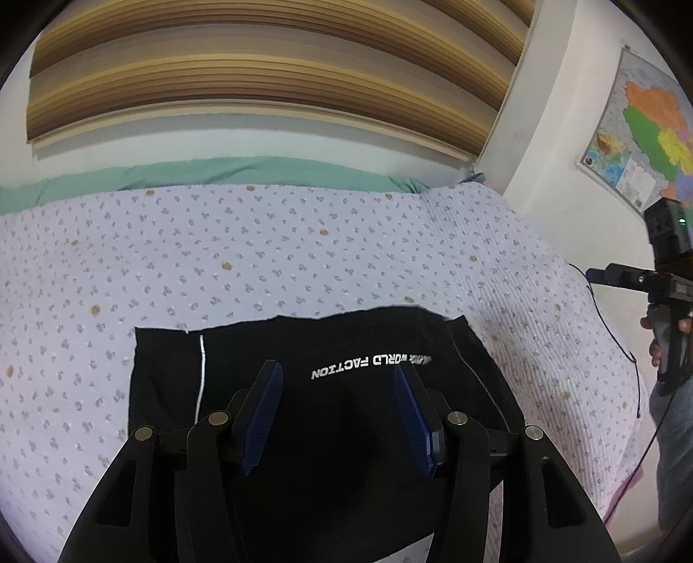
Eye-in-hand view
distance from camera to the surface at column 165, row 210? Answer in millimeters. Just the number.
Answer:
441
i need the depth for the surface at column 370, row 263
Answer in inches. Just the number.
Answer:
22.4
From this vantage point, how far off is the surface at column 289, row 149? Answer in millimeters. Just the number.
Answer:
631
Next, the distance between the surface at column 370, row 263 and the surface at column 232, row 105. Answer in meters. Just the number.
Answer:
0.487
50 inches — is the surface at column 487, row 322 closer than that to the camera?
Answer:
Yes
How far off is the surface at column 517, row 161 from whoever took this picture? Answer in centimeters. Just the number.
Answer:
70.1
